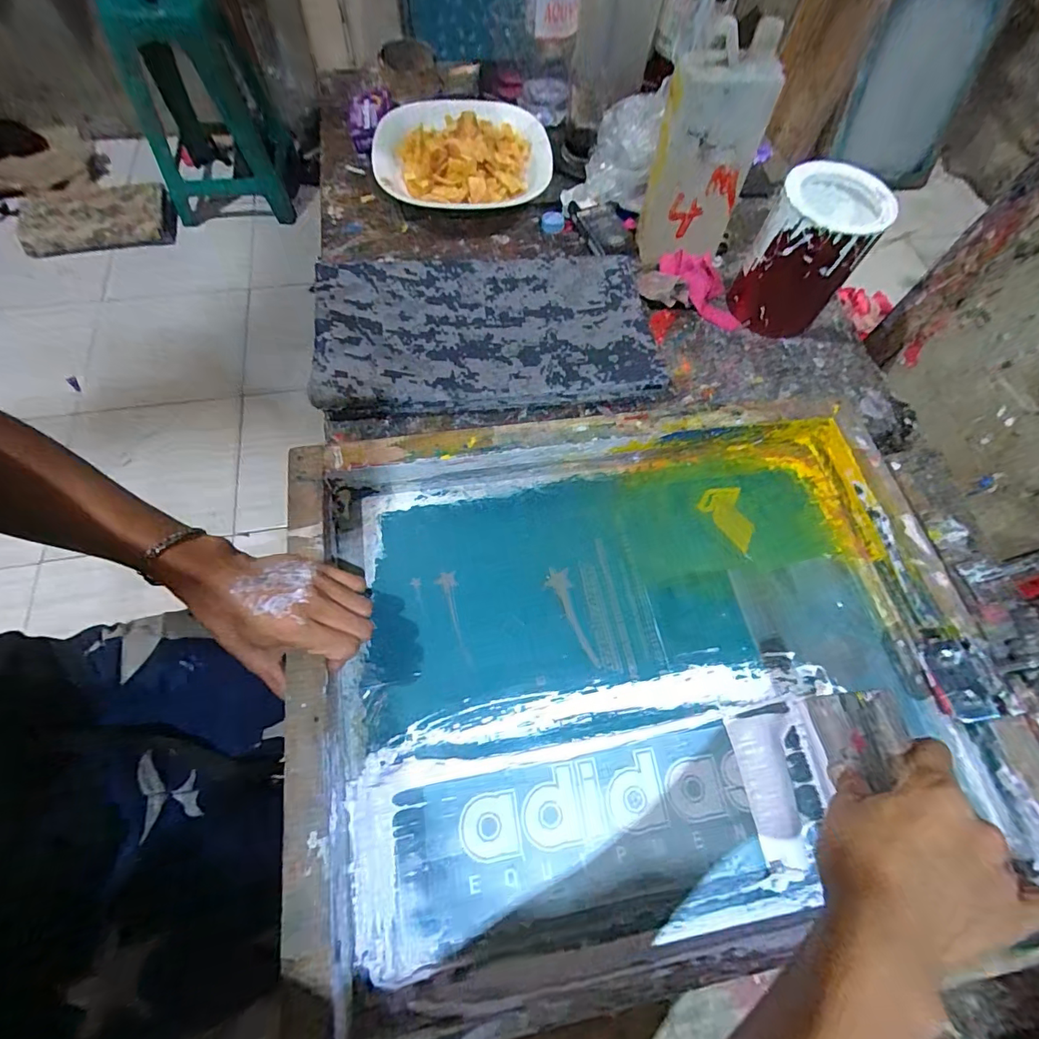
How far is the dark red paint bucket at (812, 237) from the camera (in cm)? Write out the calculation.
Edges: (865, 170), (740, 325)
True size ≈ 22.4 cm
Apparent size = √((865 − 740)² + (325 − 170)²) = 199 px
Focal length ≈ 480 px
Distance = focal length × true size ÷ apparent size = 480 × 22.4 ÷ 199 = 54.0 cm
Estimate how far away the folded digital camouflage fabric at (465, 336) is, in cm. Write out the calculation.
Edges: (313, 343), (651, 334)
True size ≈ 38.3 cm
Apparent size = √((651 − 313)² + (343 − 334)²) = 338 px
Distance = focal length × true size ÷ apparent size = 480 × 38.3 ÷ 338 = 54.4 cm
